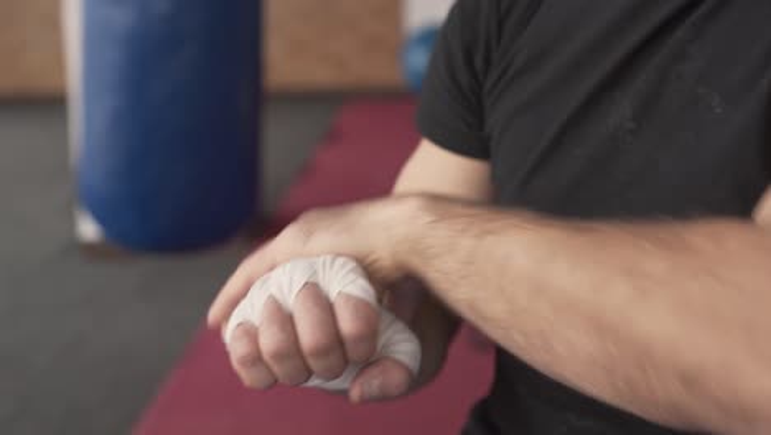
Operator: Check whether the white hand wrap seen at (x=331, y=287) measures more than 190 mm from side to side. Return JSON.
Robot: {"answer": false}
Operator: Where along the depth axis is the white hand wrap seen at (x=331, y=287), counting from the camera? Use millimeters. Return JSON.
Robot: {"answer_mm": 720}
